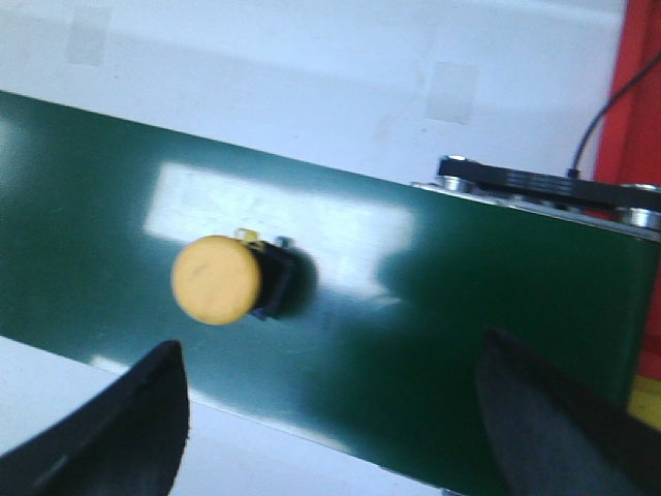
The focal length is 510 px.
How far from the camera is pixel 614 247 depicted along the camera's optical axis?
254mm

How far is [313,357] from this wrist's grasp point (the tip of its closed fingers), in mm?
162

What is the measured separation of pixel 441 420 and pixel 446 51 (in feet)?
0.780

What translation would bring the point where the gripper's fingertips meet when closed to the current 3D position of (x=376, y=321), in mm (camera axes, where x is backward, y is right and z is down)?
(-154, 23, 14)

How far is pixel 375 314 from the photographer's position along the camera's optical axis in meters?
0.271

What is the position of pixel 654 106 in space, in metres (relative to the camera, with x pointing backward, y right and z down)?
(-0.322, 0.206, -0.081)

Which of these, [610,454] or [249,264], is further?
[249,264]

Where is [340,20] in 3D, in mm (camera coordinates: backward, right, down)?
(-363, 10, -153)

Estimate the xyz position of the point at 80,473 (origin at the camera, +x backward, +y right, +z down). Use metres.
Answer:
(-0.069, -0.033, 0.032)

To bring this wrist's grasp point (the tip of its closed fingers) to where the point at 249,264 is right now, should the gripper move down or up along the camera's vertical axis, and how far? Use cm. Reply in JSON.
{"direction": "up", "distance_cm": 2.2}

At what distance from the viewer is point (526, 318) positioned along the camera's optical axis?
0.259 meters

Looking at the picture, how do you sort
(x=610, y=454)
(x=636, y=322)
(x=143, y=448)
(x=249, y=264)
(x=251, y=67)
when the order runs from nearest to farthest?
1. (x=610, y=454)
2. (x=143, y=448)
3. (x=249, y=264)
4. (x=636, y=322)
5. (x=251, y=67)

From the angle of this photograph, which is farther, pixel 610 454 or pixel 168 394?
pixel 168 394

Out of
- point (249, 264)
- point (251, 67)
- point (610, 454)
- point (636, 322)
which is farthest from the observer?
point (251, 67)

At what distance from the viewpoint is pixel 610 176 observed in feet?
0.973

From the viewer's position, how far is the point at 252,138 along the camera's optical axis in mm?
365

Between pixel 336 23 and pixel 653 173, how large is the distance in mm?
230

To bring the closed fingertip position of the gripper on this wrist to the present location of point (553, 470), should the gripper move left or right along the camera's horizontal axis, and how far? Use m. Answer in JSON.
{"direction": "right", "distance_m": 0.034}

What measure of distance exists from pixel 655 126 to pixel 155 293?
1.053 ft

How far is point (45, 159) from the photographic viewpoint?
0.307 meters

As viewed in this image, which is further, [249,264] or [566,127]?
[566,127]

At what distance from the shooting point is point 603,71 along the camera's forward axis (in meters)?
0.331

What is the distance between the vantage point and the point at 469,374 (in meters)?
0.262

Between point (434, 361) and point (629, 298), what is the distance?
100 mm

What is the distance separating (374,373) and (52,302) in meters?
0.191

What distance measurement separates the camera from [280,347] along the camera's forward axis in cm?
27.7

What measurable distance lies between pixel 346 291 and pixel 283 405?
0.070m
